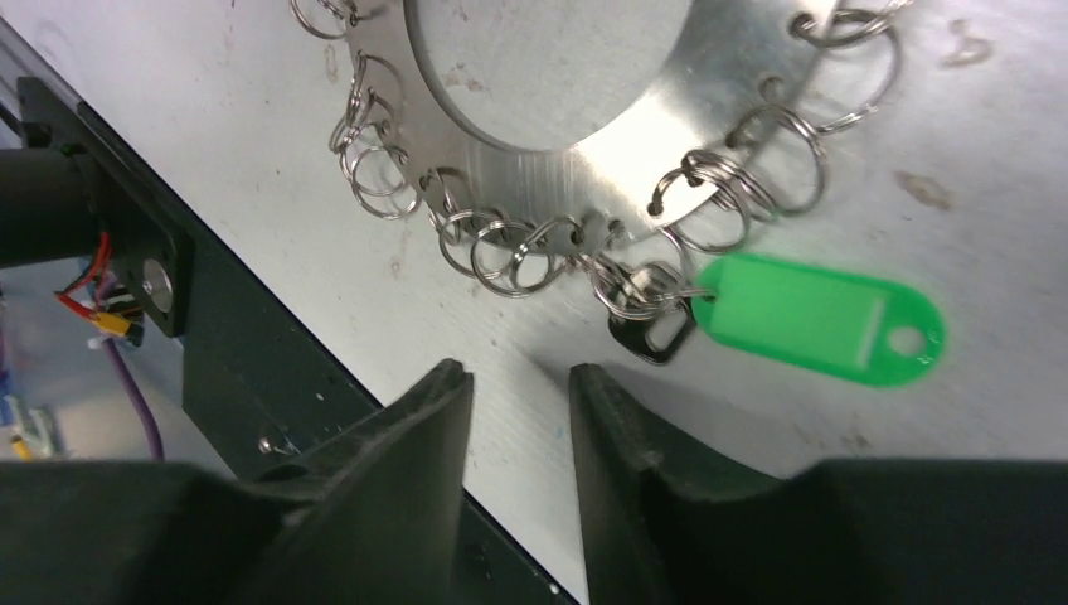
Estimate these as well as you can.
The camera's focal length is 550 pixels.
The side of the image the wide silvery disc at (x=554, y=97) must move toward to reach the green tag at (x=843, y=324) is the right.
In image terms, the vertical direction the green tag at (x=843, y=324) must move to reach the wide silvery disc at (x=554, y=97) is up.
